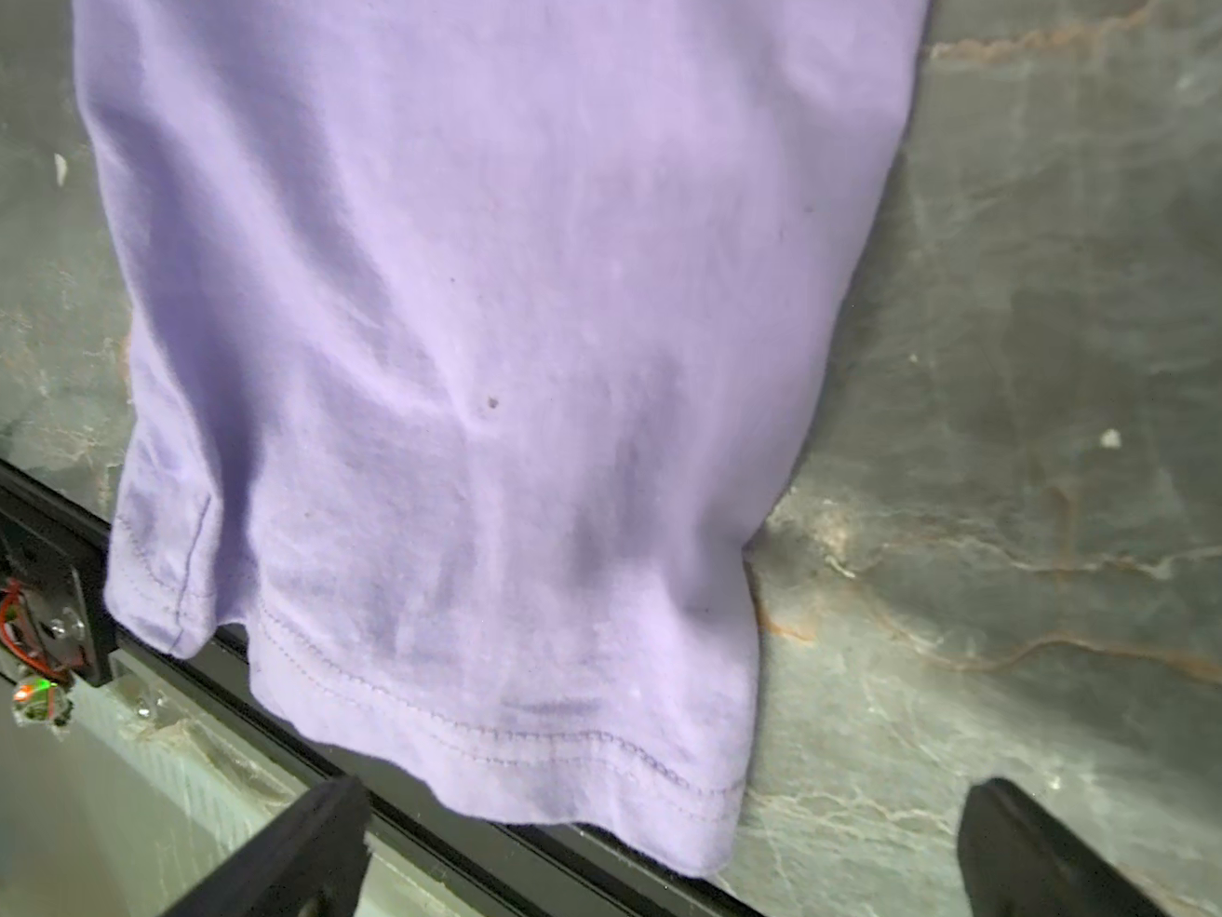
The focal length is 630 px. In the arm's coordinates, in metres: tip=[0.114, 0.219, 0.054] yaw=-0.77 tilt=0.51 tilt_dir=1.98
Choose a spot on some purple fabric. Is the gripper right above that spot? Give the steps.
Purple fabric: pixel (499, 149)
Spot straight below the gripper: (765, 657)
Offset right in the picture ~ -0.054 m
Offset up in the picture ~ 0.094 m
Picture right, in the arm's axes = (cos(yaw), sin(yaw)) = (cos(-0.77), sin(-0.77)) = (0.718, -0.696)
Picture up, in the arm's axes = (-sin(yaw), cos(yaw)) = (0.696, 0.718)
Move = offset right * picture right + offset up * picture up = -0.054 * (0.718, -0.696) + 0.094 * (0.696, 0.718) = (0.027, 0.105) m
Goal = tip + move = (0.114, 0.219) + (0.027, 0.105) = (0.141, 0.324) m
Distance to move = sqrt(0.027**2 + 0.105**2) = 0.108 m
Lined up (within 0.02 m)? 0.108 >= 0.02, so no
